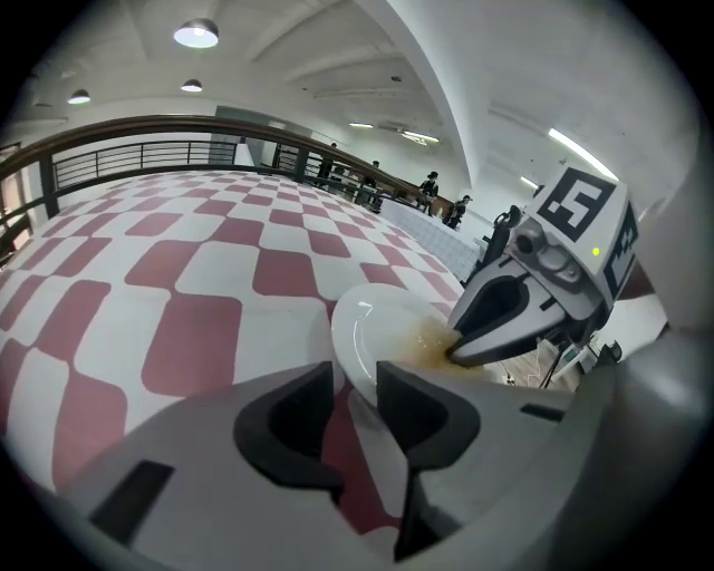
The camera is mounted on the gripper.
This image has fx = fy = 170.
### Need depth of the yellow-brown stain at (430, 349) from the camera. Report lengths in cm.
13.5 cm

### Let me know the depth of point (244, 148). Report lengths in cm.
328.0 cm

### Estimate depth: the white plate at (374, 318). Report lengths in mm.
159 mm

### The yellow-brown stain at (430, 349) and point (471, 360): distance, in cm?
3.7 cm

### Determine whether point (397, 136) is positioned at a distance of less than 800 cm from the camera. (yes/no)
yes

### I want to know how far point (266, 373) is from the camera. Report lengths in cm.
9.2 cm

